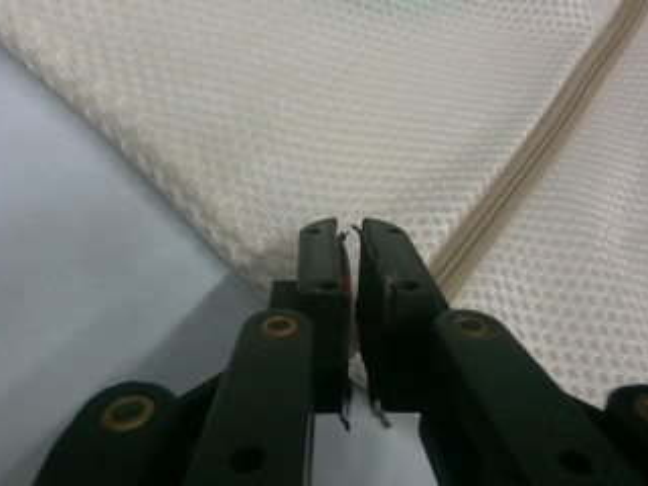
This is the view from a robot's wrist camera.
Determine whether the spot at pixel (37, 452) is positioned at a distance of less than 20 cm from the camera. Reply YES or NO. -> YES
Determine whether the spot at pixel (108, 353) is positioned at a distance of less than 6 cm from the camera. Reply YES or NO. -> NO
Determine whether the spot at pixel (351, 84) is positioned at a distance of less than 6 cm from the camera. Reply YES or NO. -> NO
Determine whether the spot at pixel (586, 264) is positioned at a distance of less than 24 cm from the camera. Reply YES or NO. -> YES
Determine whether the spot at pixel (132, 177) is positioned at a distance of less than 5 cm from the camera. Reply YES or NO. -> NO
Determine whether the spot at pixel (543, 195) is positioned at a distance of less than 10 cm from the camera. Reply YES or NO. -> NO
